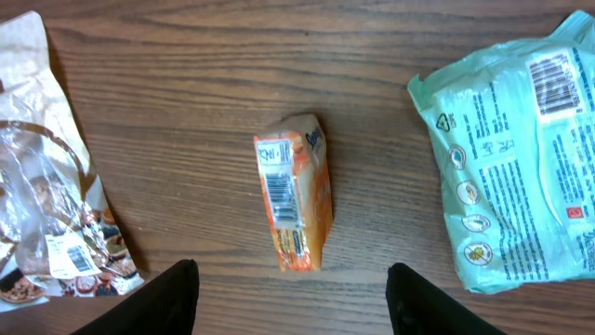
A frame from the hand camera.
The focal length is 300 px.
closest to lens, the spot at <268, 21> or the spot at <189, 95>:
The spot at <268, 21>.
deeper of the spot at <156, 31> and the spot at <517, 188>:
The spot at <156, 31>.
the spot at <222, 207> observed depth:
22.2 cm.
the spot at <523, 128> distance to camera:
13.9 cm.
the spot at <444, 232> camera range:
18.3 cm.
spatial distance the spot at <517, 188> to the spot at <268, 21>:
15.8 cm.
